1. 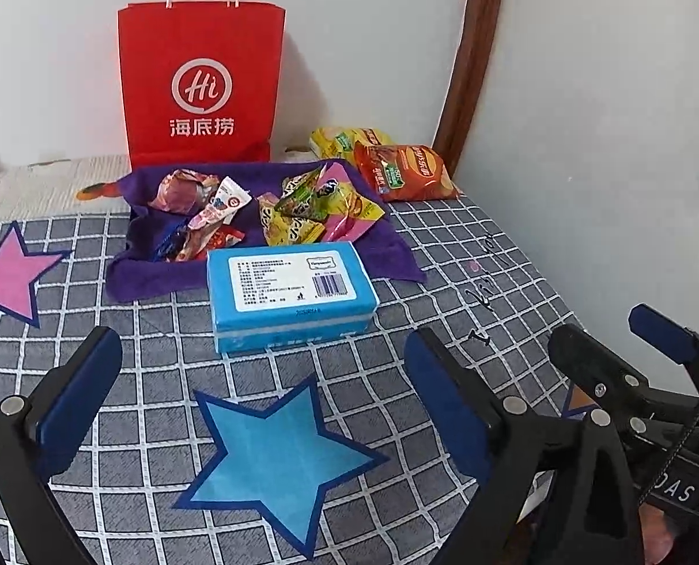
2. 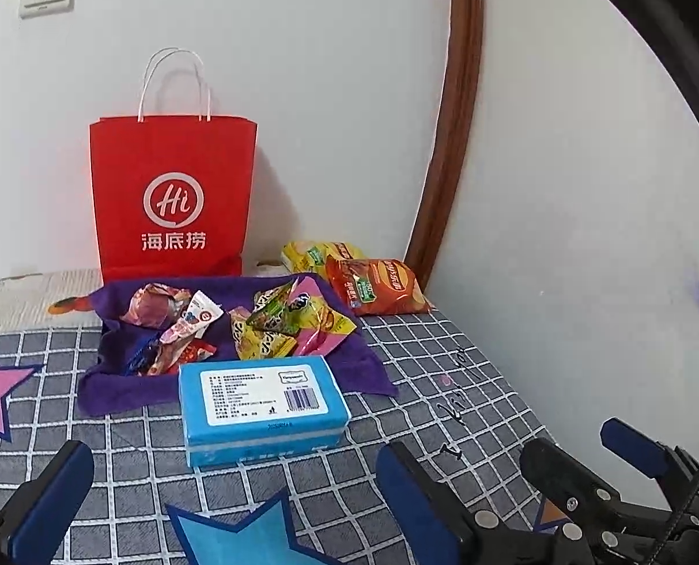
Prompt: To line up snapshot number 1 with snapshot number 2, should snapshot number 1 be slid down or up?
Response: down

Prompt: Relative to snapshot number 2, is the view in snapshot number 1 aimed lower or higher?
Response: lower

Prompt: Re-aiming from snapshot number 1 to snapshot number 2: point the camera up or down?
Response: up

